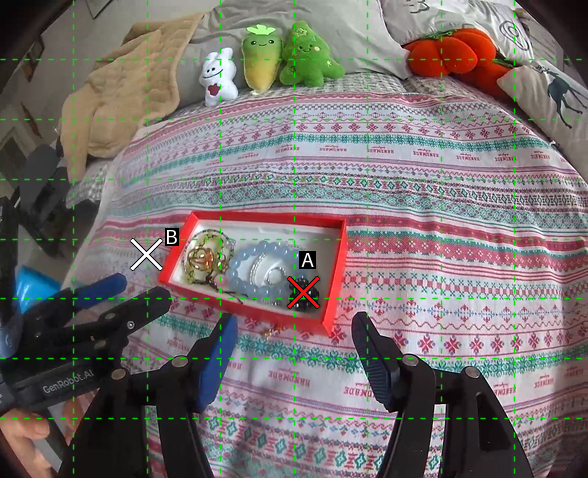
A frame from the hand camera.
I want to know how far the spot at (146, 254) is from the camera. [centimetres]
28.6 cm
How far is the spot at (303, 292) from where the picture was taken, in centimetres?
17.4 cm
